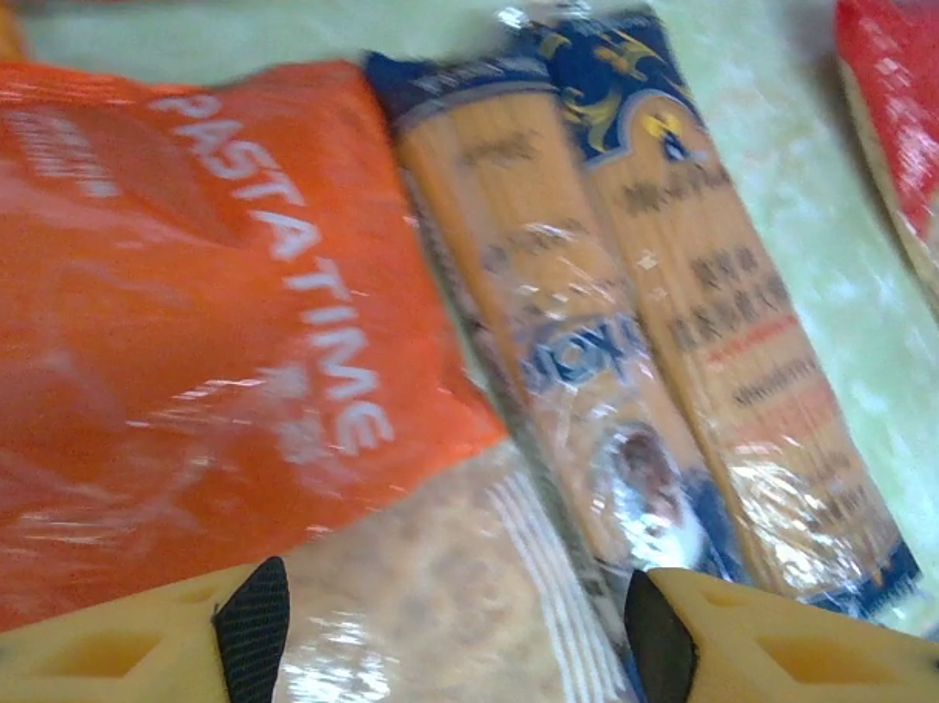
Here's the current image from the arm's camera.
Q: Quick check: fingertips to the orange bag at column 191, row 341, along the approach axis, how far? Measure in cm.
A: Approx. 5.1 centimeters
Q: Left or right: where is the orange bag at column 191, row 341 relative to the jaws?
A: Left
